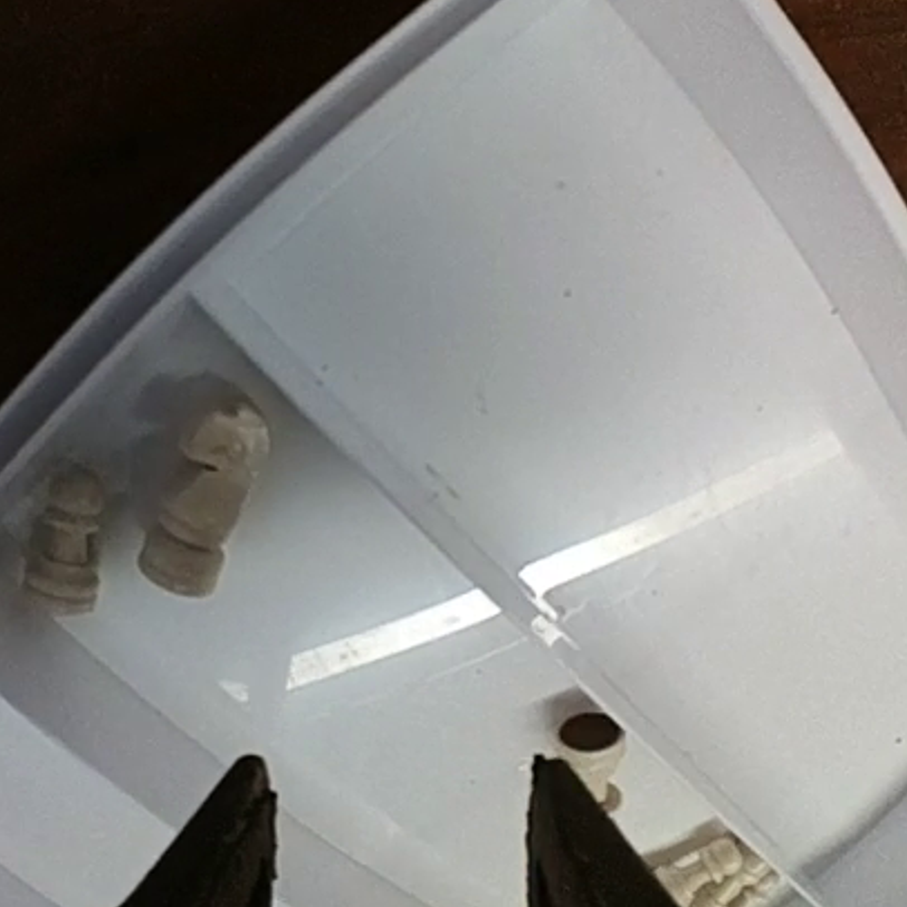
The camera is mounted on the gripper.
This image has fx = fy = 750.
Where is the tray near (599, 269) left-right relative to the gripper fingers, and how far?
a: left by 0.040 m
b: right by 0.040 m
b
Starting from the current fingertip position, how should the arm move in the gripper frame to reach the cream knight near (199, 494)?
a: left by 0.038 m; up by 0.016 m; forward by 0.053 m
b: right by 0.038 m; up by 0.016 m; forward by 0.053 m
a
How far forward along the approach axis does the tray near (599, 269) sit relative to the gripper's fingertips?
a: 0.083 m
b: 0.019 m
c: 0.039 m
a
